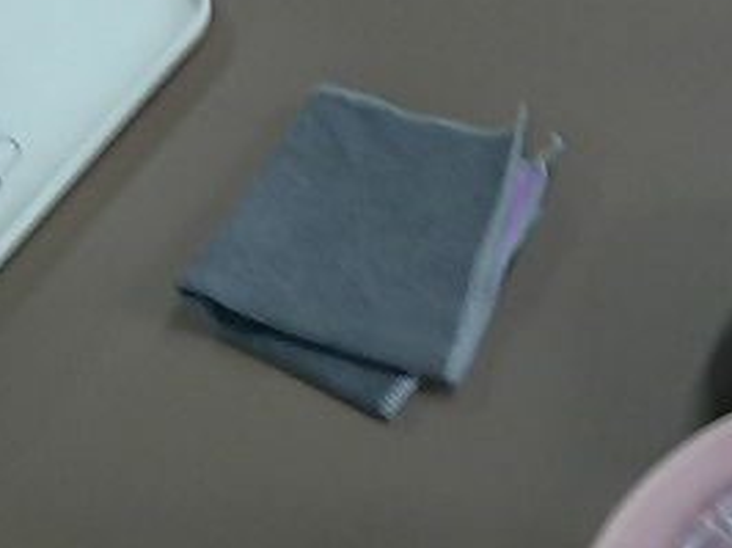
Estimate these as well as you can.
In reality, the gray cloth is 11.7 centimetres wide.
